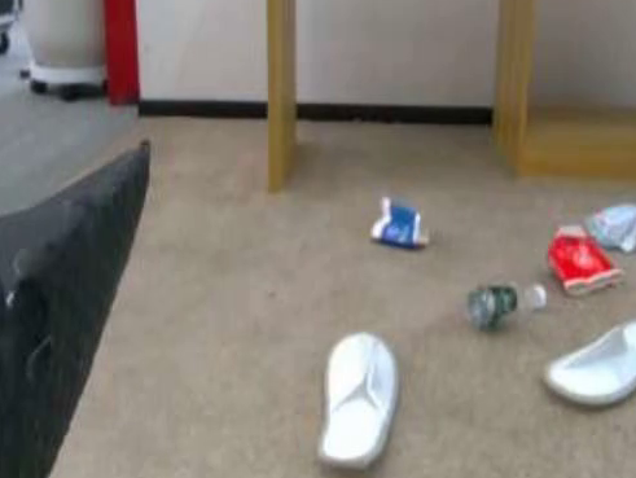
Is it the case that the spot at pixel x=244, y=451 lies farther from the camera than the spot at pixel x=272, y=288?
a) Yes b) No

b

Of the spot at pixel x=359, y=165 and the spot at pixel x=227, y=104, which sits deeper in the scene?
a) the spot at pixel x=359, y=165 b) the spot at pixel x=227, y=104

b

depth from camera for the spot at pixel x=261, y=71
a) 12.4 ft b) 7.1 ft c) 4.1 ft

b

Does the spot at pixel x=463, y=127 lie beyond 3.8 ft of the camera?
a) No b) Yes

b

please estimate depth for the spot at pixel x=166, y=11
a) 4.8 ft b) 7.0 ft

b

